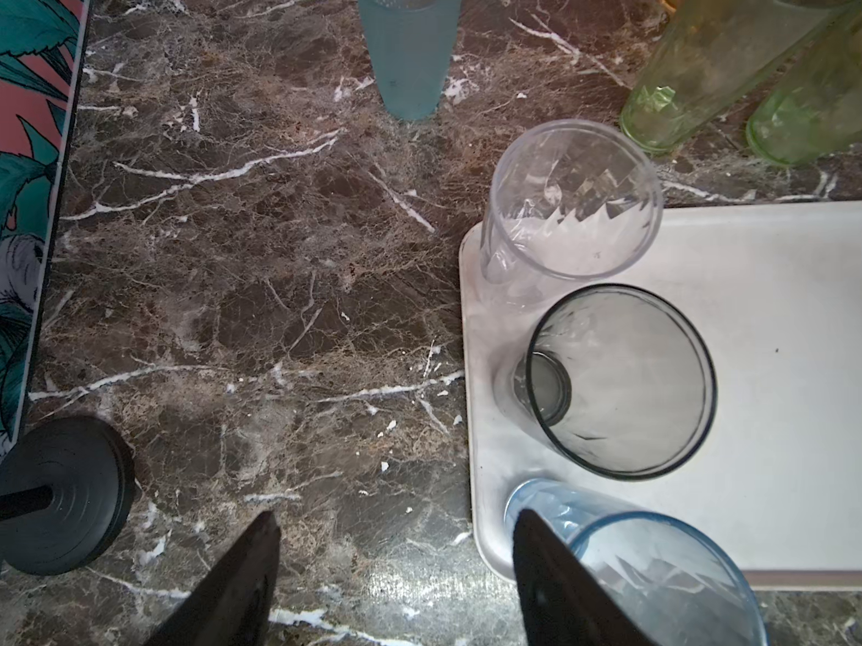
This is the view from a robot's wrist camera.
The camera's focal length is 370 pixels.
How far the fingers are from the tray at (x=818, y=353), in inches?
15.4 inches
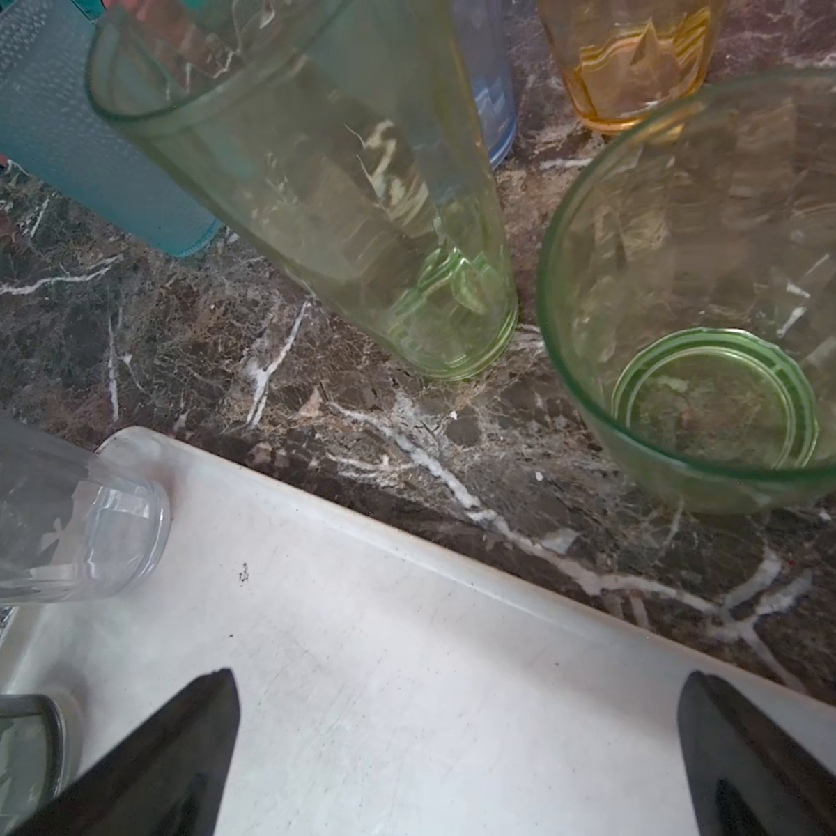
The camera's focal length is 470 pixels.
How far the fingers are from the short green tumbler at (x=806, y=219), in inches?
5.3 inches
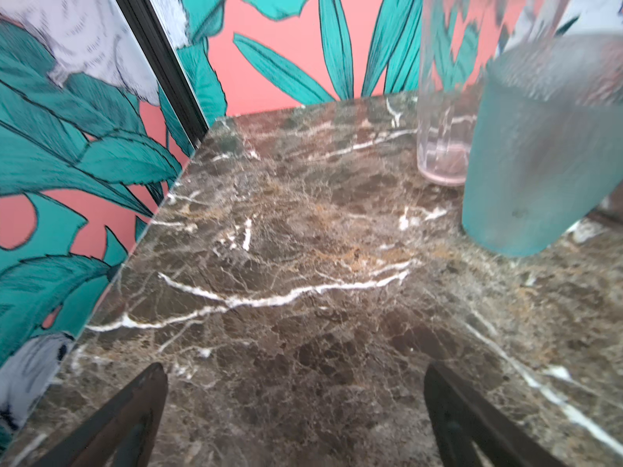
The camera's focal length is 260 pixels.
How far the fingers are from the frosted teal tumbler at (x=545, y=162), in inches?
6.1 inches
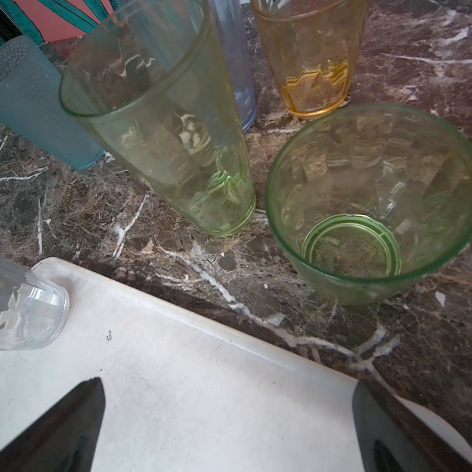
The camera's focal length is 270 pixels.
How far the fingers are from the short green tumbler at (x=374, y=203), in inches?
5.9 inches
